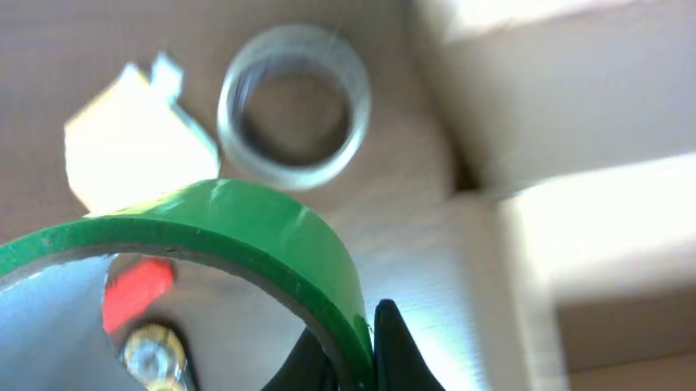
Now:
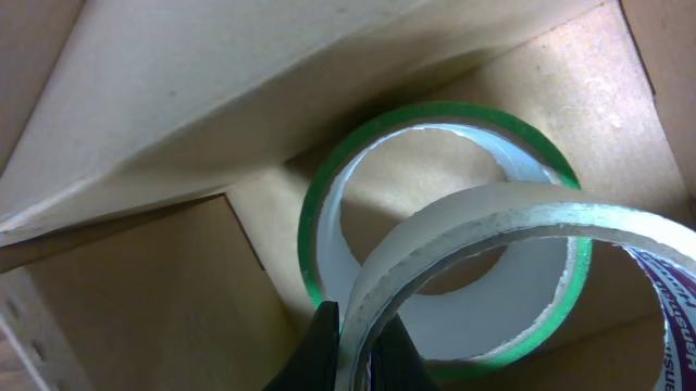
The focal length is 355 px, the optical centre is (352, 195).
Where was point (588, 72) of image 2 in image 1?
out of view
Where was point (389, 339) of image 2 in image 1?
on the gripper
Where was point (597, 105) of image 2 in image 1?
out of view
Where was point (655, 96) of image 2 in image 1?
out of view
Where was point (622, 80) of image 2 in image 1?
out of view
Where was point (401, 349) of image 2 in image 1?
on the gripper
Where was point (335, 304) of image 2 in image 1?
on the gripper
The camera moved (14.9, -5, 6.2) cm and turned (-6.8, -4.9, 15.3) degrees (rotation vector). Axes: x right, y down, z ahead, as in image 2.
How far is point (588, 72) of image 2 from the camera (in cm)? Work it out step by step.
Match in image 1: out of view, so can't triangulate
Depth by eye ~ 15.3 cm
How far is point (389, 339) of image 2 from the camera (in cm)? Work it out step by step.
Match in image 1: it moves with the camera, so can't triangulate
Depth by eye ~ 7.0 cm
